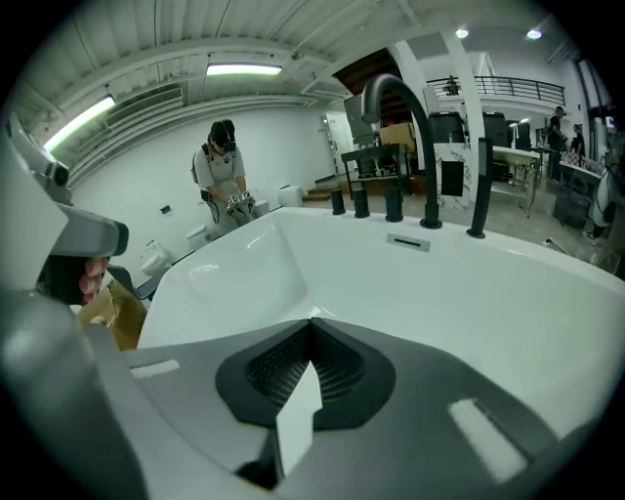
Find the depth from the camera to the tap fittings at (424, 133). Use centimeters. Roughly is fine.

20 centimeters

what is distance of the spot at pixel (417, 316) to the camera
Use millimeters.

335 millimeters

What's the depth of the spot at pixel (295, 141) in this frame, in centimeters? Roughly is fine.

337 centimeters

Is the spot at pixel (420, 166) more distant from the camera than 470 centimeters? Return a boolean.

false

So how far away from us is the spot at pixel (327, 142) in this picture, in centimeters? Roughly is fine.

400 centimeters

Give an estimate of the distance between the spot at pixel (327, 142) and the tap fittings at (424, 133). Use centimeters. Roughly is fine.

497 centimeters

